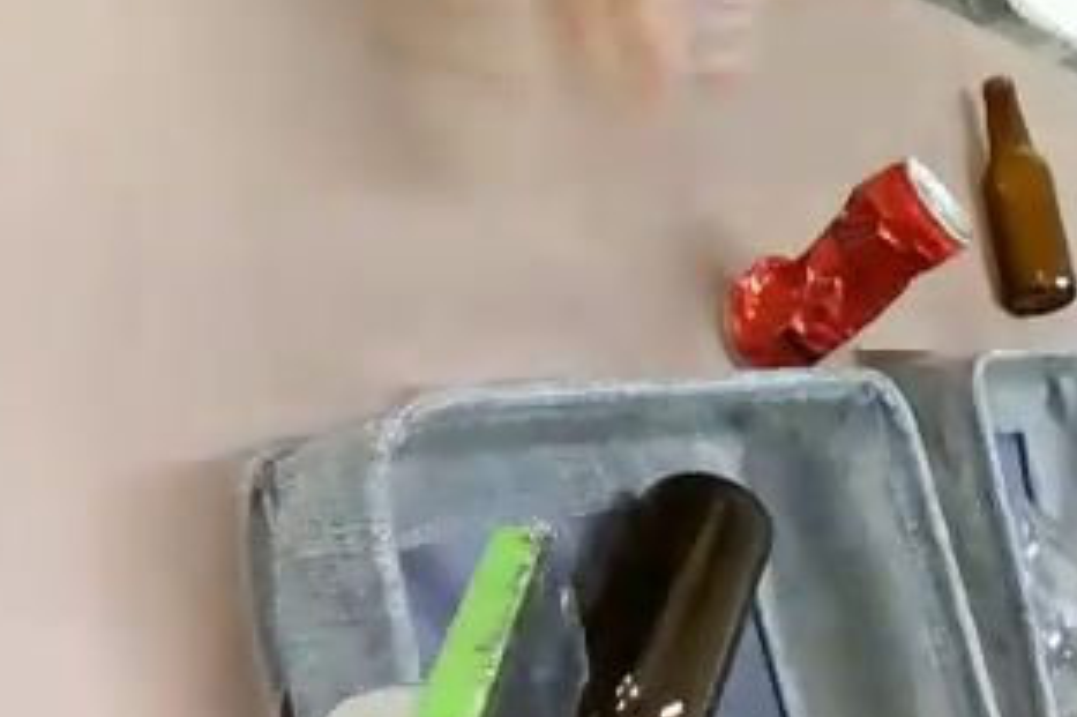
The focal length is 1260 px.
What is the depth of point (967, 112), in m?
0.968
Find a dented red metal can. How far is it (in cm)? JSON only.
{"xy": [843, 271], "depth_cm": 57.2}
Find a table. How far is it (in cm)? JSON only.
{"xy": [112, 223], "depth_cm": 36.9}
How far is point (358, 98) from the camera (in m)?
0.474
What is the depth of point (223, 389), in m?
0.381
